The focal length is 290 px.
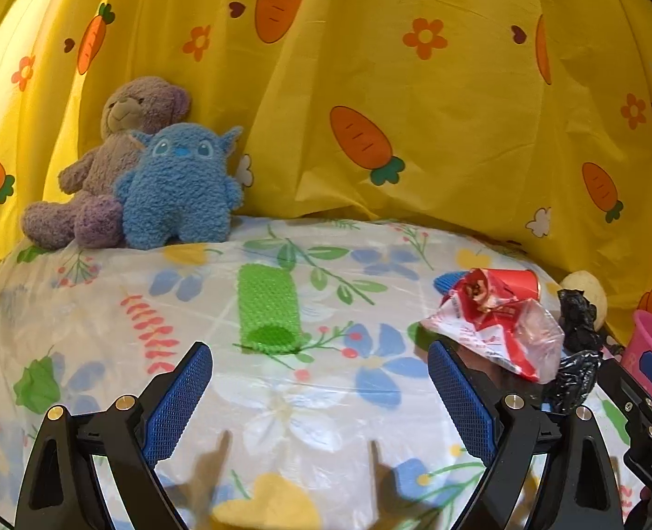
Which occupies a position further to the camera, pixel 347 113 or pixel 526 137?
pixel 347 113

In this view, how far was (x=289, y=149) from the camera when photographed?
38.4cm

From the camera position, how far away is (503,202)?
0.405 meters

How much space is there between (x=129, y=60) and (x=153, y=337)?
0.587 m

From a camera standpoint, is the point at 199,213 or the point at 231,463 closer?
the point at 231,463

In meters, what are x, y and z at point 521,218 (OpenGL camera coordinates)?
(0.341, 0.081, -0.405)

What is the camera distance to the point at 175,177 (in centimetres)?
33.8

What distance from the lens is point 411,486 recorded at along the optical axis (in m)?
0.138

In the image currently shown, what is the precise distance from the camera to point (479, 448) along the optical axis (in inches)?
2.42

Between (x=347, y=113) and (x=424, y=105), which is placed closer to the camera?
(x=424, y=105)

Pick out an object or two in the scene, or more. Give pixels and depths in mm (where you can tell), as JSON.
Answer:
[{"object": "green mesh roll", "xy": [269, 309]}, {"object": "blue creature", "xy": [179, 185], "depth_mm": 342}, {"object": "wrapper", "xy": [496, 330], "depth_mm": 209}, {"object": "brown bear", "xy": [105, 157], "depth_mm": 377}]

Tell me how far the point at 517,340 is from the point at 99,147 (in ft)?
2.320

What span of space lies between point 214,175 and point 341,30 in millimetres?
311

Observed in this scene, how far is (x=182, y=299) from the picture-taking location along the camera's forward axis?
0.279 m

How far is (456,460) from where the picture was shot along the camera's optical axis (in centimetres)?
15.4

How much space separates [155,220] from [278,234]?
186 mm

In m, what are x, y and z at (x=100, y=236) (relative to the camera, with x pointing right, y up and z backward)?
(-0.308, 0.040, -0.298)

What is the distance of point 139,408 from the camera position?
0.062 meters
